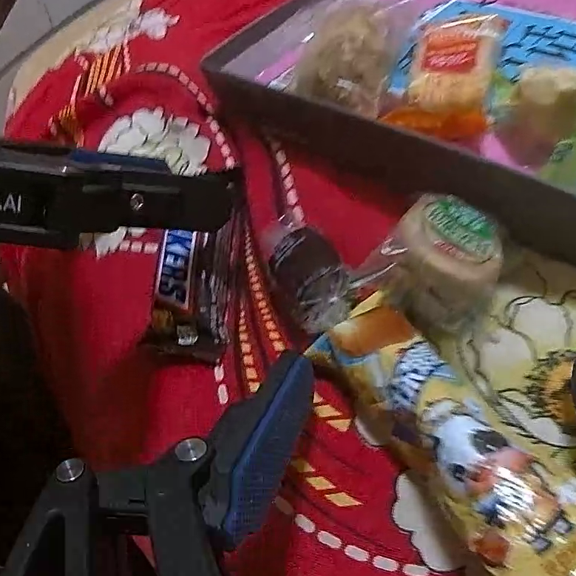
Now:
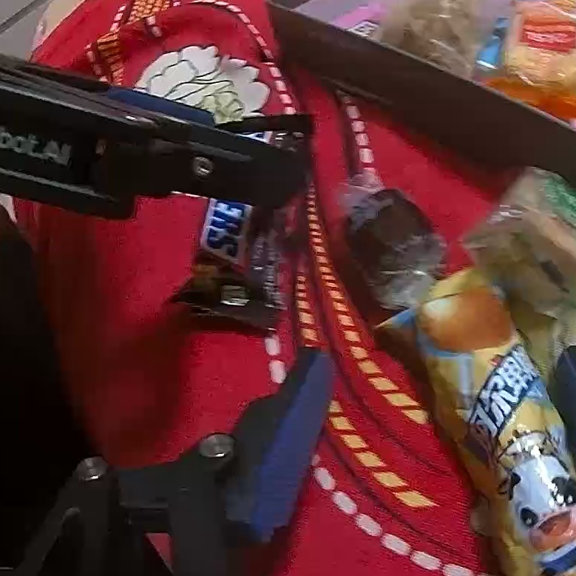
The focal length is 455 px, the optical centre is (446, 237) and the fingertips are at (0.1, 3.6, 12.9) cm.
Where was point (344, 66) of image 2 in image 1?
[270, 115]
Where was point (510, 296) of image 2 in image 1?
[411, 316]
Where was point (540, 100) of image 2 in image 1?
[442, 122]
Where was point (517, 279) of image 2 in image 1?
[415, 301]
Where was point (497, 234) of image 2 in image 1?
[387, 262]
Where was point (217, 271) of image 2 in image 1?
[171, 315]
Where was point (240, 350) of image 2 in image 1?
[194, 380]
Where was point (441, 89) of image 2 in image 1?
[347, 129]
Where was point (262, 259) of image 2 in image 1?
[206, 301]
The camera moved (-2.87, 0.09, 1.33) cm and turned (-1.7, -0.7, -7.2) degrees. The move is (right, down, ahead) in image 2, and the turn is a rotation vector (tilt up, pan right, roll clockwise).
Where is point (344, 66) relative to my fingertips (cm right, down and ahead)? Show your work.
Match in image 1: (270, 115)
Lens distortion: too large to triangulate
Depth by eye ≈ 18.5 cm
Right of the camera ≈ -4.4 cm
Down from the camera ≈ -7.5 cm
From the fingertips = (right, down, depth) - fingertips = (-4.4, -7.5, 18.5) - (0.1, 3.6, 12.9) = (-4.5, -11.1, 5.6) cm
Between the fingers? no
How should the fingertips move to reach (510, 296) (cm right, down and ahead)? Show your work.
Match in image 1: (411, 316)
Lens distortion: small
Corrected for the turn = (411, 316) rotated by (1.7, 0.7, 7.2) degrees = (408, 298)
Disparity in x = 408 - 510 = -102 px
Pixels from centre = 408 - 446 = -38 px
Depth = (focal length · move right - pixels from centre · move ahead) / disparity = (455 · (-2.87) - (-38) · 1.33) / (-102) = (-1305.85 - (-50.54)) / (-102) = -1255.31 / (-102) = 12.3 cm
Right of the camera = (x - centre x) · depth / focal length = (510 - 446) · 12.3 / 455 = 1.7 cm
Down from the camera = (y - centre y) · depth / focal length = (296 - 237) · 12.3 / 455 = 1.6 cm
From the fingertips = (right, down, depth) - fingertips = (1.7, 1.6, 12.3) - (0.1, 3.6, 12.9) = (1.6, -2.0, -0.6) cm
Between the fingers? no
